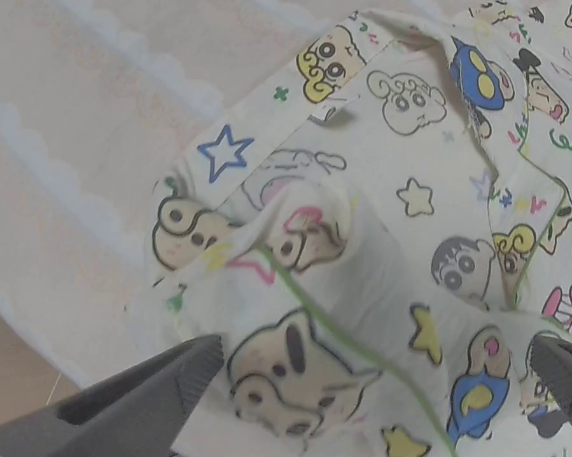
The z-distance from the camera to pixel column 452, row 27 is 15.5 centimeters.
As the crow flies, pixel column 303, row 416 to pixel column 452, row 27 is 21.5 centimeters.
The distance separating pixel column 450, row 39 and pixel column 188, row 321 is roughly 18.2 centimeters.
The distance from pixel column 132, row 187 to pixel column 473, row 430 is 19.5 centimeters.
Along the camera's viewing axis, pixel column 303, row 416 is 12.2 centimeters out.
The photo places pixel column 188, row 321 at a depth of 11.5 centimeters.
